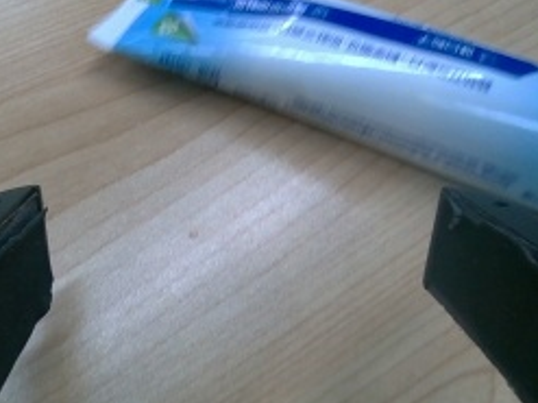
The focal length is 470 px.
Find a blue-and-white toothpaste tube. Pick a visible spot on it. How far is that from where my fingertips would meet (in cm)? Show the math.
Where the fingertips would meet: pixel (251, 226), depth ≈ 11.2 cm
Blue-and-white toothpaste tube: pixel (521, 129), depth ≈ 12.4 cm
Forward = object depth - fingertip depth = 12.4 - 11.2 = 1.2 cm
Right of the fingertips ≈ 7.3 cm
Down from the fingertips ≈ -2.5 cm
Straight-line distance = √(forward² + right² + down²) = √(1.2² + 7.3² + (-2.5)²) = 7.8 cm
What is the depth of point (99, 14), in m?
0.163
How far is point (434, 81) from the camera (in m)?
0.127
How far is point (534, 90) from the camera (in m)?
0.124
